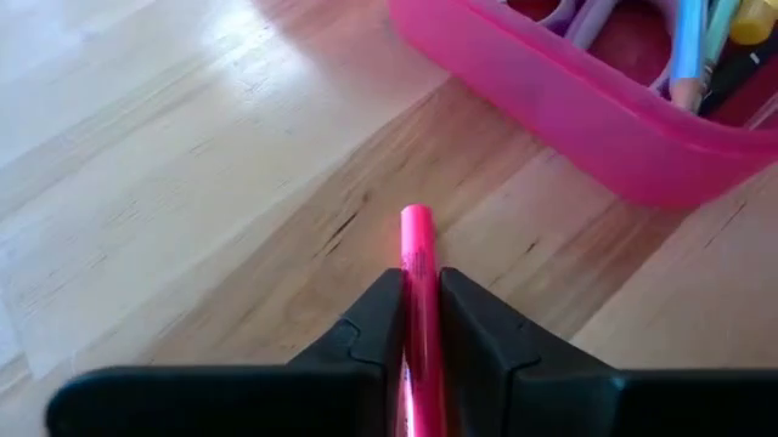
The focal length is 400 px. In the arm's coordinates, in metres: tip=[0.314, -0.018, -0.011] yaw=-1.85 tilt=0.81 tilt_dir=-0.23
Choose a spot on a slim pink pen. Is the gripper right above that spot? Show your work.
Slim pink pen: pixel (418, 302)
Going straight down, the gripper lands at: (428, 289)
Error right in the image ≈ -0.003 m
Error up in the image ≈ -0.007 m
Image right, in the arm's axes = (cos(yaw), sin(yaw)) = (cos(-1.85), sin(-1.85)) = (-0.276, -0.961)
Image up, in the arm's axes = (-sin(yaw), cos(yaw)) = (0.961, -0.276)
Move = error right * image right + error up * image up = -0.003 * (-0.276, -0.961) + (-0.007) * (0.961, -0.276) = (-0.006, 0.005) m
New position = tip + move = (0.314, -0.018) + (-0.006, 0.005) = (0.308, -0.013) m
Distance to move = sqrt((-0.006)^2 + 0.005^2) = 0.008 m
Lined up (within 0.02 m)? 0.008 < 0.02, so yes
